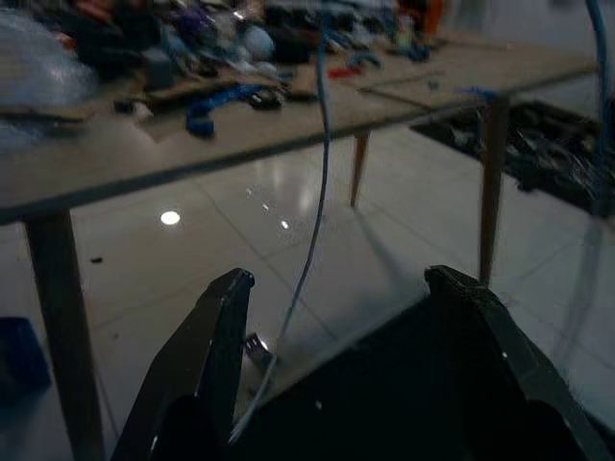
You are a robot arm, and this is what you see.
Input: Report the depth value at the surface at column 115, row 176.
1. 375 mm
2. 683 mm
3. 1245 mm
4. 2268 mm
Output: 1
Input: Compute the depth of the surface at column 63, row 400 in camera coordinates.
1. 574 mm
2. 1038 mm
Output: 1
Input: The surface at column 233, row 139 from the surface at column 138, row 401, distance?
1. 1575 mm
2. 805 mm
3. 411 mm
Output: 3
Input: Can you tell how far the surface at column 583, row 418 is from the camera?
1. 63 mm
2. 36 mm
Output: 1
